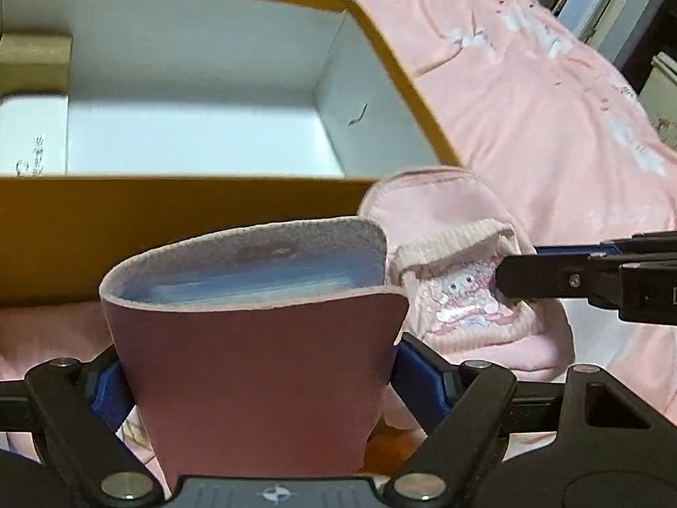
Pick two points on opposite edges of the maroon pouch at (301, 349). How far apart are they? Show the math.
Actual span ≈ 6.6 cm
Edges: (125, 373), (399, 337)
Apparent span = √((399 - 125)² + (373 - 337)²) = 276 px
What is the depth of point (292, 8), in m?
0.39
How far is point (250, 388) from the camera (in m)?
0.11
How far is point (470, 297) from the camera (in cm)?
20.0
